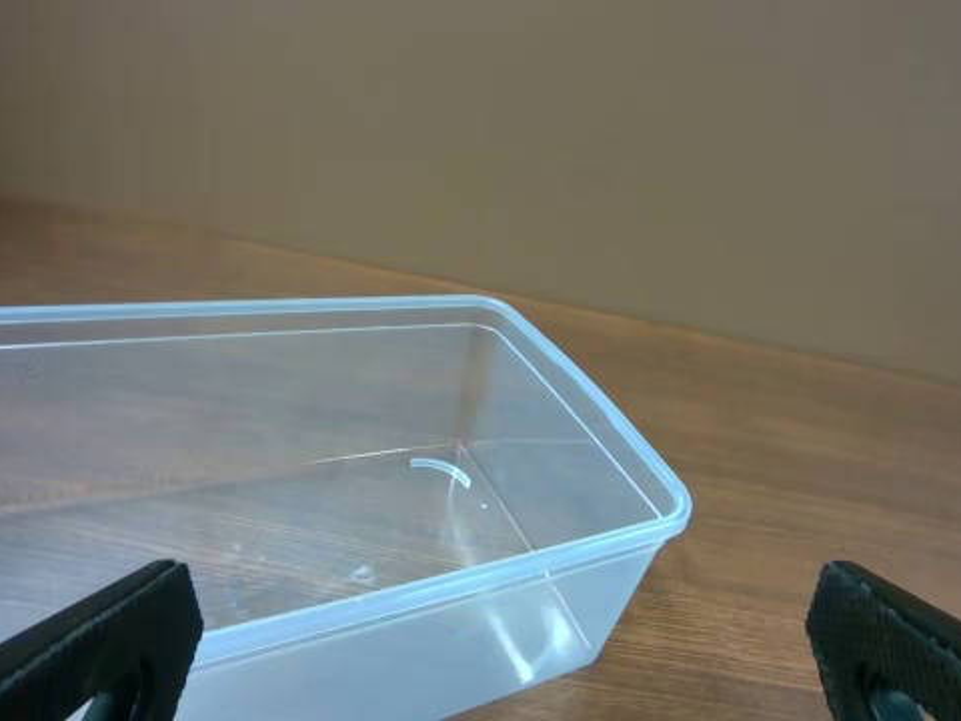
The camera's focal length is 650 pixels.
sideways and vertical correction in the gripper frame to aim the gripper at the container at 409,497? In gripper coordinates, pointing the fingers straight at the container at 409,497 calls for a shift of 5.5 cm left and 15.4 cm down.
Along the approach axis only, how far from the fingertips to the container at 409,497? The container at 409,497 is 22.1 cm ahead.
